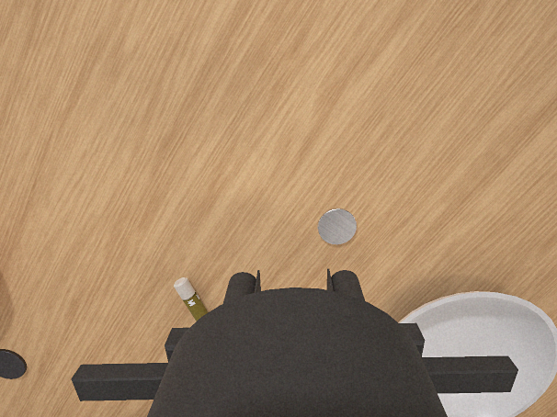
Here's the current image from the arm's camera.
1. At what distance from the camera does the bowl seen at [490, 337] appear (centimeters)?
20.8
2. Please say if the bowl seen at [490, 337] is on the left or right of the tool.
right
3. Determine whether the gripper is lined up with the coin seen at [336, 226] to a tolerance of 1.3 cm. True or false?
false
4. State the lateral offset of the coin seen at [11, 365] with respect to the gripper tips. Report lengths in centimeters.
17.8 left
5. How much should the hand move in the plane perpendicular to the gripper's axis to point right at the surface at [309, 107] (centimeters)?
0.8 right, then 6.3 up
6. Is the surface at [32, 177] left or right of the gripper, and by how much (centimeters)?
13.1 left
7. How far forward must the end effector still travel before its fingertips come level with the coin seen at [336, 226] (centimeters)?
4.5
